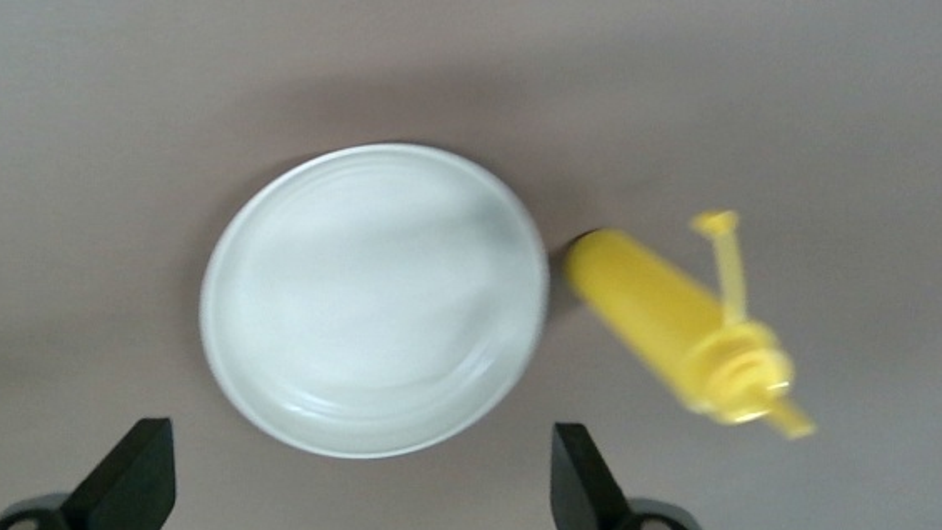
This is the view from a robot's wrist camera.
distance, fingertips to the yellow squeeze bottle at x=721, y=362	188 millimetres
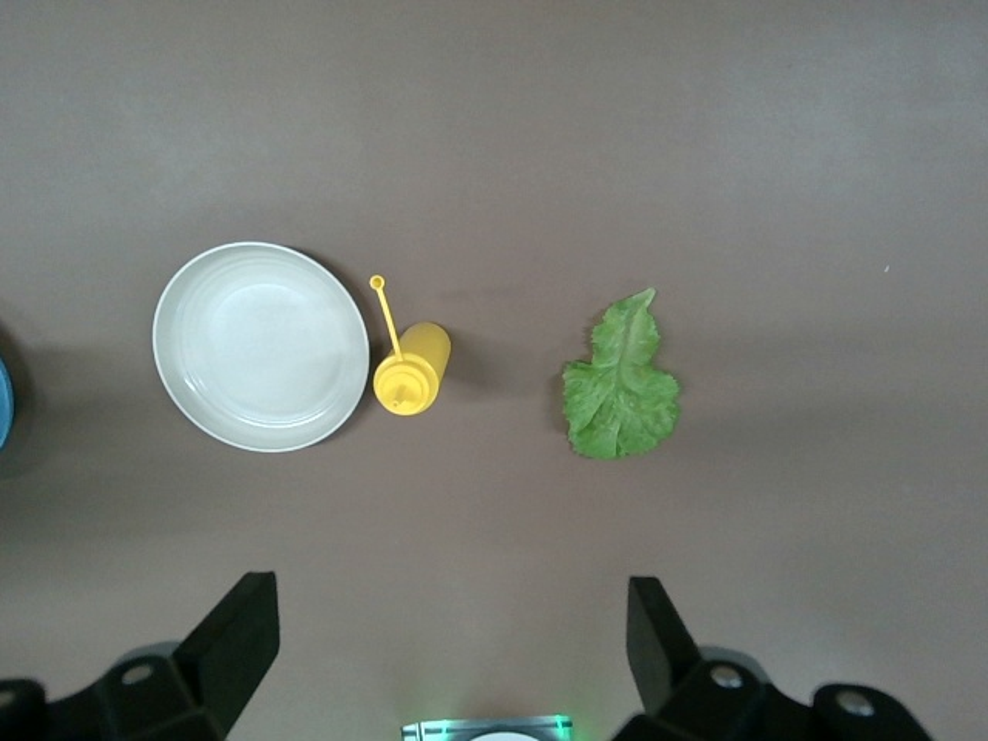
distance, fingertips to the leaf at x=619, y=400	430 millimetres
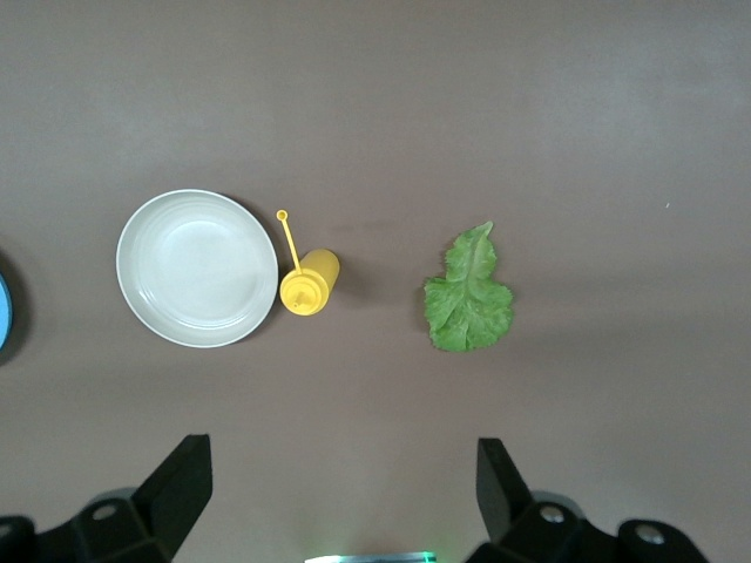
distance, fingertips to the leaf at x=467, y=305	432 millimetres
